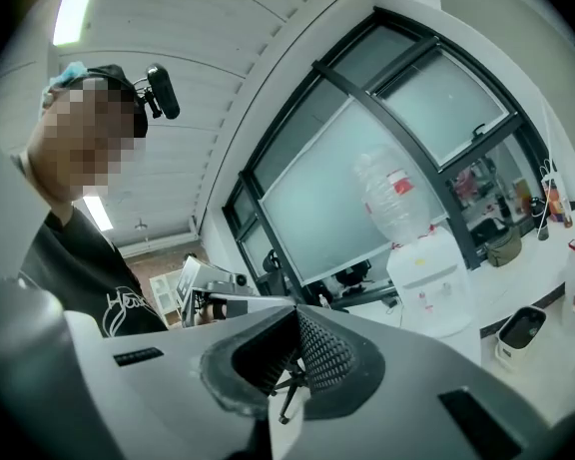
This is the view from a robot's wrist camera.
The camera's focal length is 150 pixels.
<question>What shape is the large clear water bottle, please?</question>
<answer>Roughly cylindrical</answer>
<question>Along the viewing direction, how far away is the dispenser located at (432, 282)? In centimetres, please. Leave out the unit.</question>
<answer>43.4</answer>
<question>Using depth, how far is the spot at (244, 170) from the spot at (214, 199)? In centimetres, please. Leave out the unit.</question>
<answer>82.8</answer>
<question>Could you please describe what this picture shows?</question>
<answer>A tilted wide-angle view from a gripper shows a person in a dark top with a device strapped to their head, in a white room with dark-framed windows and a water dispenser.</answer>
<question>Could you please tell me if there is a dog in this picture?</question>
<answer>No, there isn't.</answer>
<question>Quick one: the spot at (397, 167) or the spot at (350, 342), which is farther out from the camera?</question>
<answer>spot at (397, 167)</answer>
